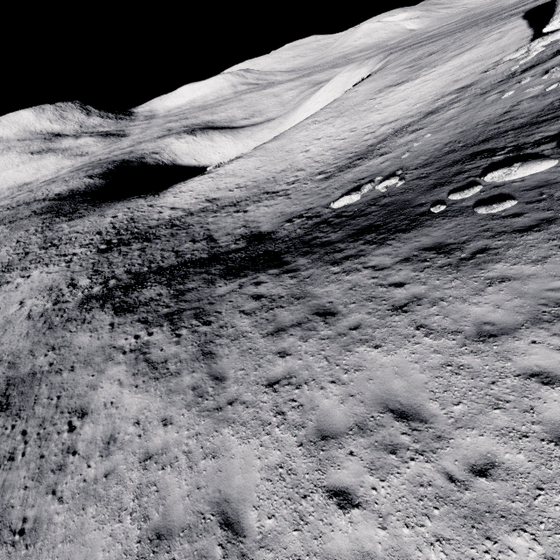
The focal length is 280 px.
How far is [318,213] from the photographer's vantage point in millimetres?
18875

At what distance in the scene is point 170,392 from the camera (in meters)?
9.77

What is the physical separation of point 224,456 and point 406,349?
16.9 ft

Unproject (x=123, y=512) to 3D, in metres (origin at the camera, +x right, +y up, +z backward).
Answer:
(-3.88, -5.77, -6.95)

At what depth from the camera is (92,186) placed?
251 feet

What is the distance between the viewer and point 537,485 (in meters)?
4.05

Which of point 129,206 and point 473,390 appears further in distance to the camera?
point 129,206

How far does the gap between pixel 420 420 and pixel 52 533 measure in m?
9.84

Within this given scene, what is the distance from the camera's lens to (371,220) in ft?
45.0

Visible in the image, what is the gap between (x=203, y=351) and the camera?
11.0 metres

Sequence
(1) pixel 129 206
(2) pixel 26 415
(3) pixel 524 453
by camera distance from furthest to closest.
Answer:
(1) pixel 129 206, (2) pixel 26 415, (3) pixel 524 453

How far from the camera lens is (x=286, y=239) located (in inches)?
690

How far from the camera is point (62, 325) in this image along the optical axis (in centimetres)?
1947

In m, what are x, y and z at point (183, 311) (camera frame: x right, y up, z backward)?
(-5.13, -1.65, -14.86)

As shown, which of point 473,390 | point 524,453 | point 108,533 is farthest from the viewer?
point 108,533

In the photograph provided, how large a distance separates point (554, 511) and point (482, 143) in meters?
16.9

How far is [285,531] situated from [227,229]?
23.6 meters

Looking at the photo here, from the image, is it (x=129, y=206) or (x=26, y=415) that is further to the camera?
(x=129, y=206)

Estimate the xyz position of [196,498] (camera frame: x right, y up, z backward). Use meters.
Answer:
(-1.91, -4.99, -6.39)

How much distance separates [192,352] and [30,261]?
3896 cm

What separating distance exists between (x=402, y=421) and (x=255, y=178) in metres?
37.6

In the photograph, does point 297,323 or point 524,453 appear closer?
point 524,453

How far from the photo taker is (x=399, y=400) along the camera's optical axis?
5.90m
